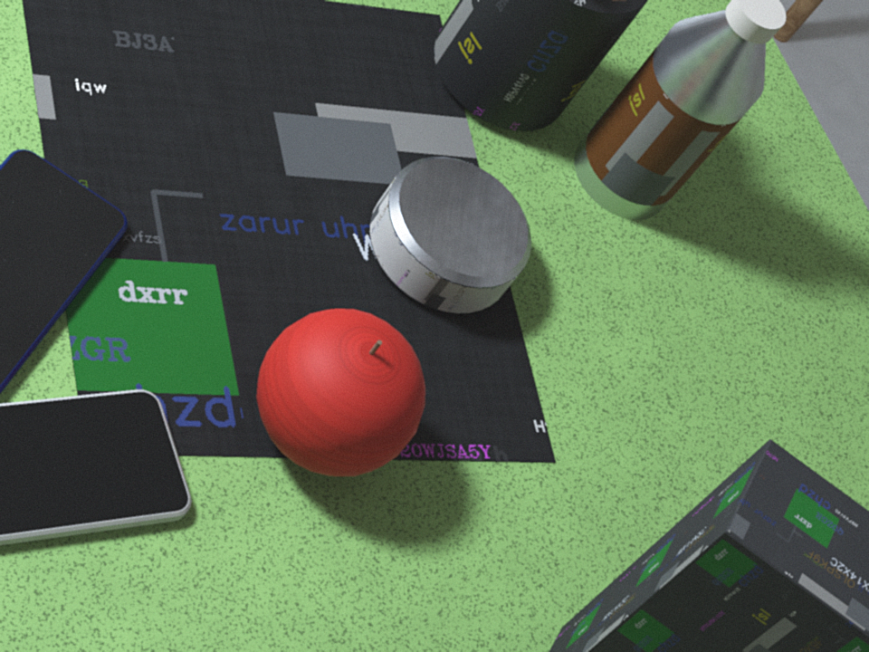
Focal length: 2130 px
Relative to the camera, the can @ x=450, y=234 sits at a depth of 113.8 centimeters.
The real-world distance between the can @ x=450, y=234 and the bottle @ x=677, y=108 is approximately 15.1 centimeters.
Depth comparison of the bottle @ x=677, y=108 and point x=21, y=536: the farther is the bottle @ x=677, y=108.
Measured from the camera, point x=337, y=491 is 106.4 centimeters away.
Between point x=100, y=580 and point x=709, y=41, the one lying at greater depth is point x=709, y=41.
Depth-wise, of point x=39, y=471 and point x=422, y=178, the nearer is point x=39, y=471.
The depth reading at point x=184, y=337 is 107.4 centimeters.
